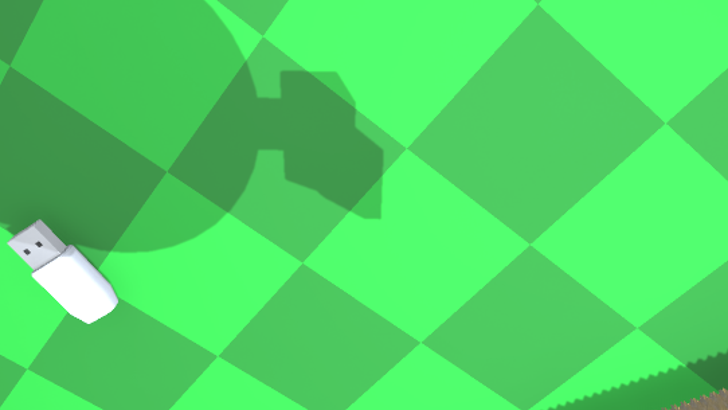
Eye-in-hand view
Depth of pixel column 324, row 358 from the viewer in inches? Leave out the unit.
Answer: 8.2
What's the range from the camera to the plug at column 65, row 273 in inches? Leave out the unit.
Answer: 7.2
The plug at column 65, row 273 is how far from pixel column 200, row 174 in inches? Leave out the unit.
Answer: 2.1
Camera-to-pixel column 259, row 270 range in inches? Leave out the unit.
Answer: 7.5
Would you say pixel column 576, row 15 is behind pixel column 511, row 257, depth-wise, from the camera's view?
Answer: No.
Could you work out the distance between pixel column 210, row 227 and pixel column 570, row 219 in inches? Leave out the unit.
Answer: 4.4
